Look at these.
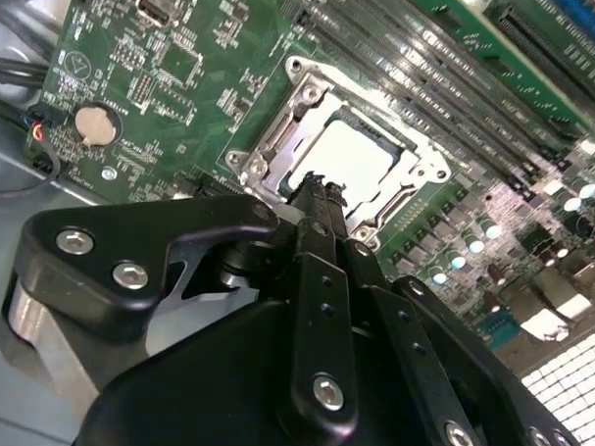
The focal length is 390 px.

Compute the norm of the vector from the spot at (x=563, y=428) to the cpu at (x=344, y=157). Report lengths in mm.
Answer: 138 mm
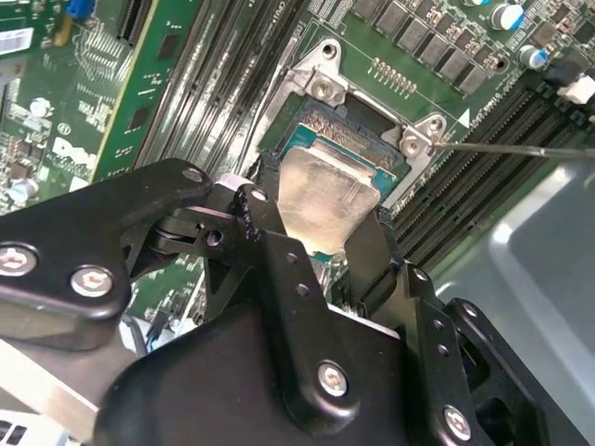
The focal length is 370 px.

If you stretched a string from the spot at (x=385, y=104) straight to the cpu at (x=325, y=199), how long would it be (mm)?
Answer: 49 mm
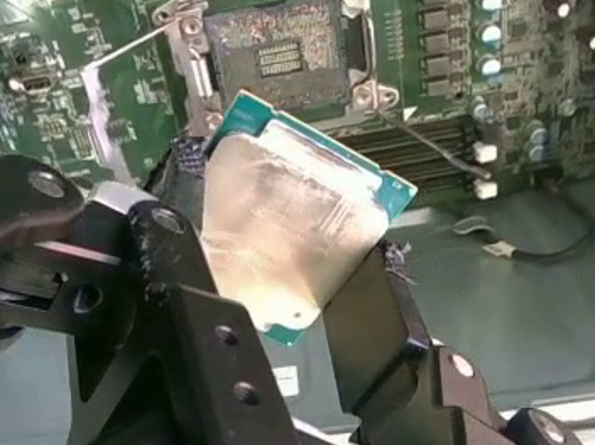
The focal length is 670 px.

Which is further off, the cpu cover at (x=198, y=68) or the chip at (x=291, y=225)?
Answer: The cpu cover
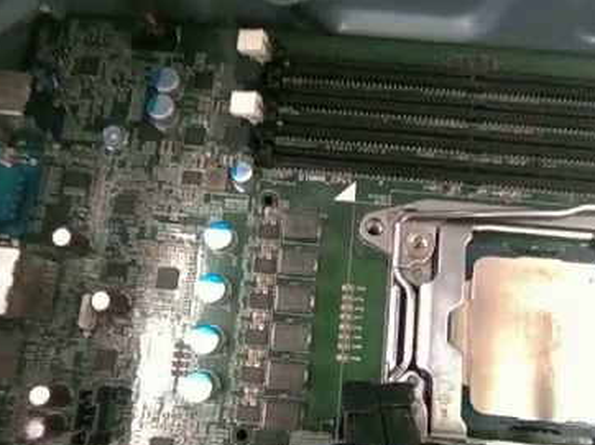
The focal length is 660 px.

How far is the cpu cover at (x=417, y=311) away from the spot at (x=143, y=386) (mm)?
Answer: 78 mm
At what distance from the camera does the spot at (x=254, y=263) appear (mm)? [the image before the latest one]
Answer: 150 mm
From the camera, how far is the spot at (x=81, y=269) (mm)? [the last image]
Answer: 195 mm
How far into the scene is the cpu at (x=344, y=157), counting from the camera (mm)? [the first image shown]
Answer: 194 mm
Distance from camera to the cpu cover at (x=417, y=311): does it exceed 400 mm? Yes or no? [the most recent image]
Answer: No
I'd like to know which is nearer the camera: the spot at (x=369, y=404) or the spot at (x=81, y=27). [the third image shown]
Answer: The spot at (x=369, y=404)
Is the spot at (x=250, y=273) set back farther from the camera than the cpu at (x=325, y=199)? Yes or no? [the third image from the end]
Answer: No
